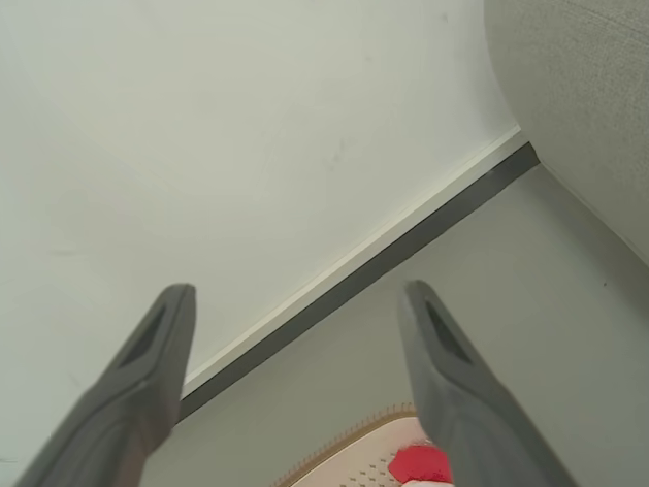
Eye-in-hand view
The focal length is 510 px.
Distance from camera to point (353,228): does it exceed 400 mm?
1. No
2. Yes
=> 2. Yes
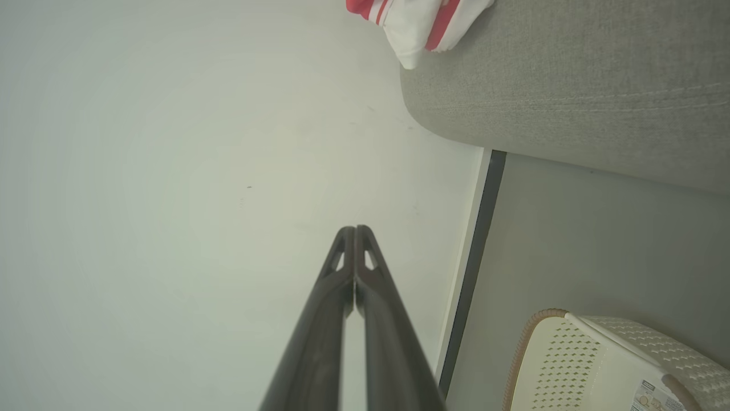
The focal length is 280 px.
Distance from camera to point (232,136): does it exceed 1000 mm?
1. Yes
2. No
=> 2. No
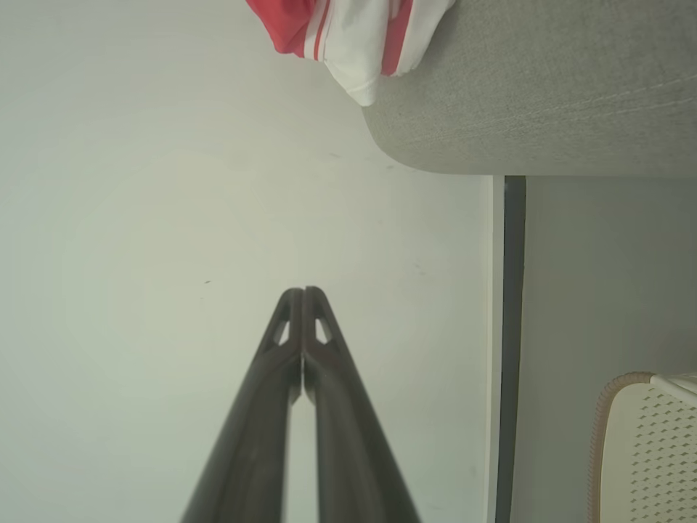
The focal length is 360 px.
Distance from camera to point (506,462): does it exceed 1900 mm?
1. No
2. Yes
=> 1. No
